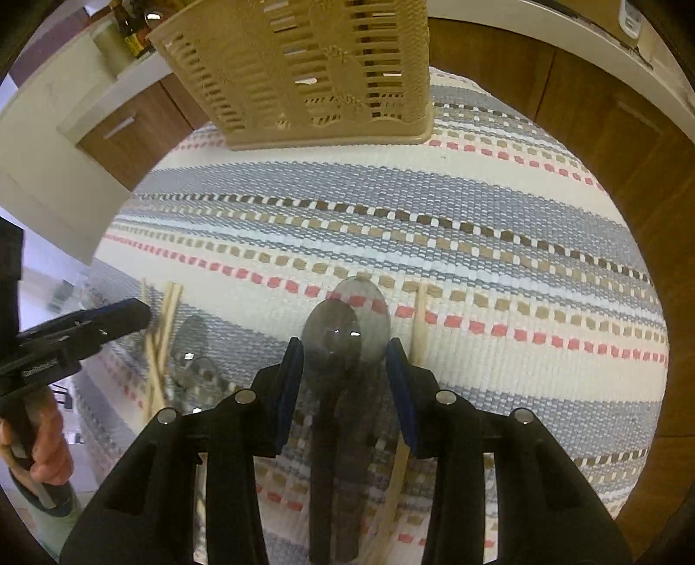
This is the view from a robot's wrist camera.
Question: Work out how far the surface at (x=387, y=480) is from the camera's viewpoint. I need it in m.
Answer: 0.11 m.

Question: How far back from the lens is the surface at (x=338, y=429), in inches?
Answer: The camera is 5 in from the surface at (x=338, y=429).

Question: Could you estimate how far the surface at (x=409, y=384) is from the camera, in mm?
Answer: It's 86 mm away.

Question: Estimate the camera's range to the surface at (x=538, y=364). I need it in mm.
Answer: The camera is 108 mm from the surface at (x=538, y=364).

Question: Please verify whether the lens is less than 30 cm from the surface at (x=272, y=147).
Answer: Yes

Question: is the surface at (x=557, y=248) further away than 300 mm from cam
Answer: No

